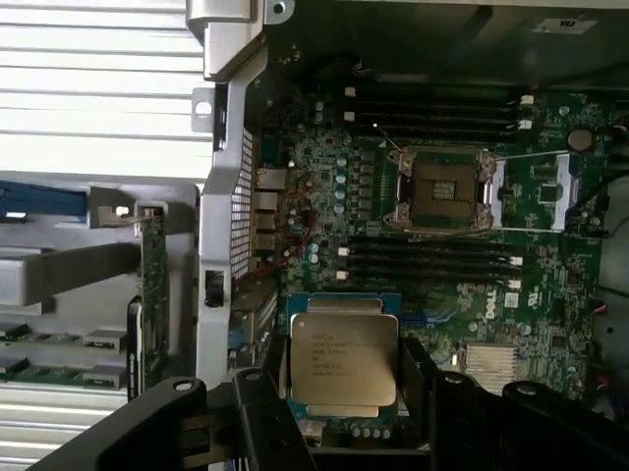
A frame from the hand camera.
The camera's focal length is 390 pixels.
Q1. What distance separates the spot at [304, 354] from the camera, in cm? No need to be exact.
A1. Looks like 14 cm.

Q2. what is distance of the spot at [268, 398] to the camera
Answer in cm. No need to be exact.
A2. Its depth is about 9 cm.

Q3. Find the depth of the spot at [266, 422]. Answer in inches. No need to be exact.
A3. I'd estimate 3 in.

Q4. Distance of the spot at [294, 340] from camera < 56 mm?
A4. no

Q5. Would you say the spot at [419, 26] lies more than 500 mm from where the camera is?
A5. no

